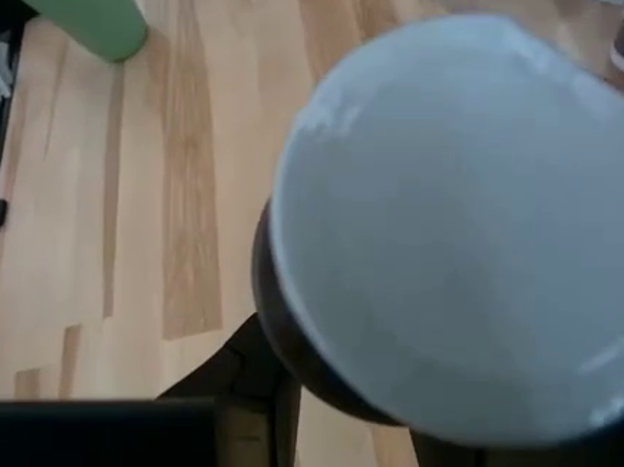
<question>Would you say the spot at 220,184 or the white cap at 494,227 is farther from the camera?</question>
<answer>The spot at 220,184.</answer>
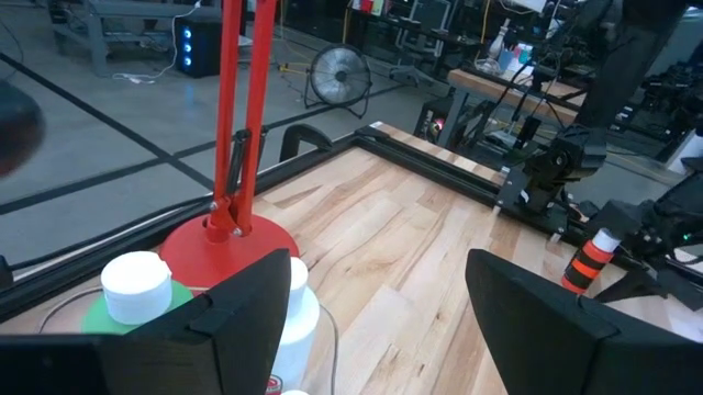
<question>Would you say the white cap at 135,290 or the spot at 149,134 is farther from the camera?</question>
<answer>The spot at 149,134.</answer>
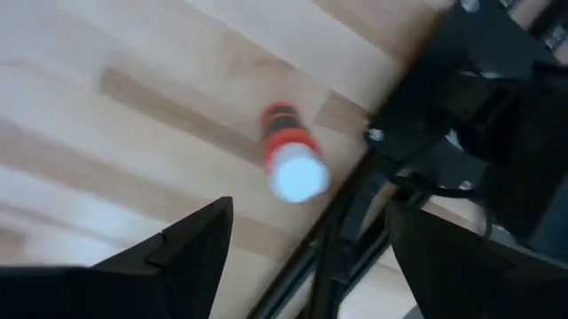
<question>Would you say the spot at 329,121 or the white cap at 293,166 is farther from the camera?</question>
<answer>The spot at 329,121.</answer>
